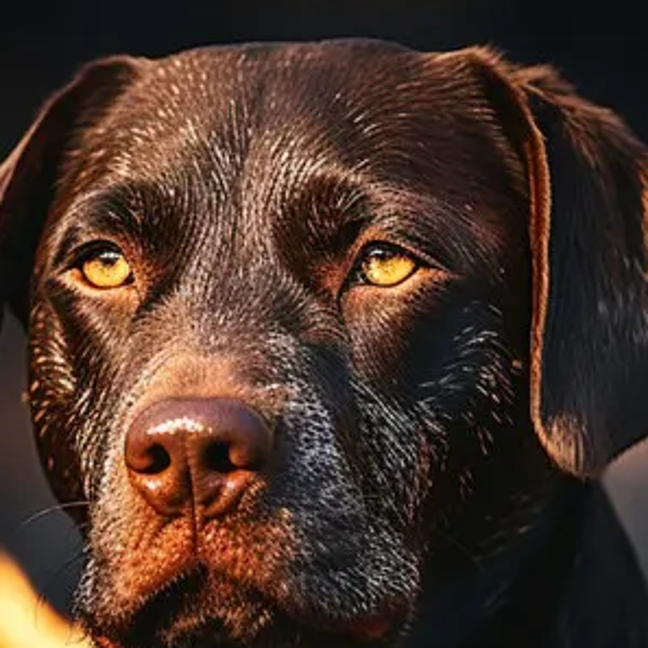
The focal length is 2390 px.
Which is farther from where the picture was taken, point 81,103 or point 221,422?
point 81,103

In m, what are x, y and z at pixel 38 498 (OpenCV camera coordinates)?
(-0.89, 0.54, 7.42)

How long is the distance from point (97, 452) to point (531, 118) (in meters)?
0.68

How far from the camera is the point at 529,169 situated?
10.0ft

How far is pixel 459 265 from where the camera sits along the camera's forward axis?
2934 millimetres

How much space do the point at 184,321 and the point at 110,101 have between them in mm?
513

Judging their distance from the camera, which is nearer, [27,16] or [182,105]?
[182,105]

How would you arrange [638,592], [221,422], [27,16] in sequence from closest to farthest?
[221,422] < [638,592] < [27,16]

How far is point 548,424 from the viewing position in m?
2.84

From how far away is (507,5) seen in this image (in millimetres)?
8351

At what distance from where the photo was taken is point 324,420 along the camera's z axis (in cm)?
273

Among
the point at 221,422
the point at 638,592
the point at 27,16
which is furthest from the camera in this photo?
the point at 27,16

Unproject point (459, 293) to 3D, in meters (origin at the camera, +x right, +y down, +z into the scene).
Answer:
(0.16, -0.04, 2.93)

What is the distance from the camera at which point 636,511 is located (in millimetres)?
7652

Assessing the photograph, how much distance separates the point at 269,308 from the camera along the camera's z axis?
9.43 ft

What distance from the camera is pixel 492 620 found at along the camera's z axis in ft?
9.73

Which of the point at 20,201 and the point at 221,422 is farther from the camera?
the point at 20,201

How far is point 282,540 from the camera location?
2672 millimetres

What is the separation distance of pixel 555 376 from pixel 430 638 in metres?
0.37

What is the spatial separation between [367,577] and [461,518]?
21cm

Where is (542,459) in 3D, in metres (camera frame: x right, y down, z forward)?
(0.27, 0.17, 2.98)

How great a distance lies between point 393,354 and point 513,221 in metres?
0.27

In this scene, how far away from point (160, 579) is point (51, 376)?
471mm
